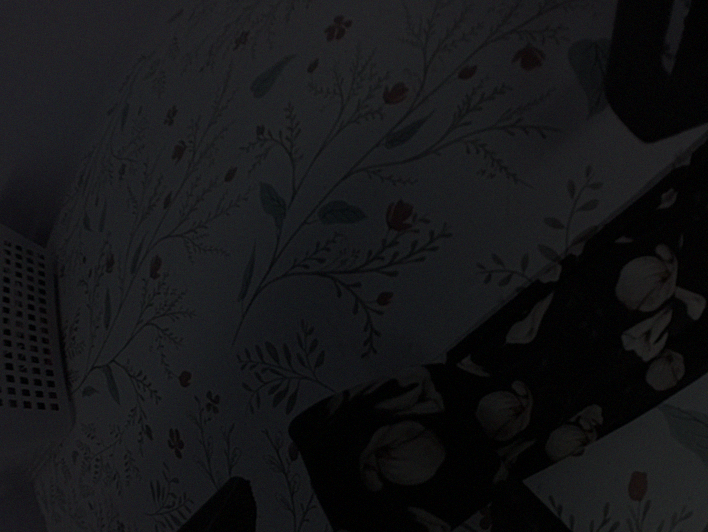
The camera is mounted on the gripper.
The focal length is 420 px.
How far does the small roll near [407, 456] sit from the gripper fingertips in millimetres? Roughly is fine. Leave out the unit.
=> 20
